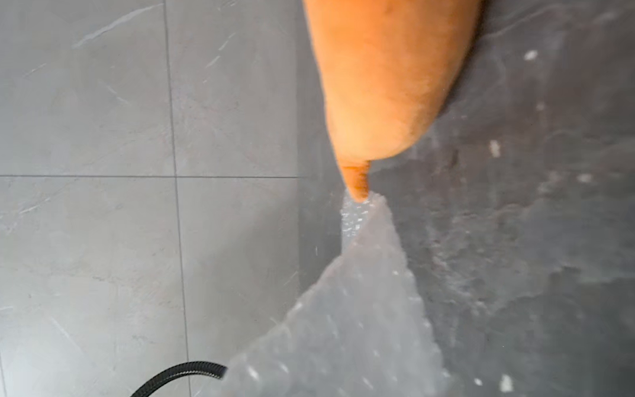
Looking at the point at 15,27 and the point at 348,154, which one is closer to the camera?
the point at 348,154

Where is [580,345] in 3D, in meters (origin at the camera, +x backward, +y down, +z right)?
(-0.083, 0.032, 0.062)

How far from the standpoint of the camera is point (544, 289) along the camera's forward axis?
0.096 meters

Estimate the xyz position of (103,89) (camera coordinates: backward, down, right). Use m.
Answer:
(-0.624, -0.139, -0.292)

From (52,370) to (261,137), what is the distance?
0.456m

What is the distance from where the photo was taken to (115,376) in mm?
667

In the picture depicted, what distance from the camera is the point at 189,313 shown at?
675 millimetres

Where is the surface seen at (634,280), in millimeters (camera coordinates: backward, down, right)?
(-71, 15, 64)

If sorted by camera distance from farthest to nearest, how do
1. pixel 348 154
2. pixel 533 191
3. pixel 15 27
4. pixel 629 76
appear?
pixel 15 27
pixel 348 154
pixel 533 191
pixel 629 76

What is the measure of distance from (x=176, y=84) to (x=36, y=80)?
0.170 meters

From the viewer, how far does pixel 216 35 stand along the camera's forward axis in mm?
639

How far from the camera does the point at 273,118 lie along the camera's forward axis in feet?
2.190

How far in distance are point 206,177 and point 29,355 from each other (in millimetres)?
355

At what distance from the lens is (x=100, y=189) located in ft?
2.085

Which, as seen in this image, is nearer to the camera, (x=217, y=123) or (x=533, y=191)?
(x=533, y=191)

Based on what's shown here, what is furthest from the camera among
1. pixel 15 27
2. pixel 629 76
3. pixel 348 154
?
pixel 15 27

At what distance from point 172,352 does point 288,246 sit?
0.806ft

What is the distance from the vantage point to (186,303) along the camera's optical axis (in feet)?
2.205

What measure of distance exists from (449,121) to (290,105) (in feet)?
1.773

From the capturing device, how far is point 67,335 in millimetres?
647

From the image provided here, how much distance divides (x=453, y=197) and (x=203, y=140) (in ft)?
1.840

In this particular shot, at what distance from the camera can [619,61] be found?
3.02 inches

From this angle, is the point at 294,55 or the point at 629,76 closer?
the point at 629,76
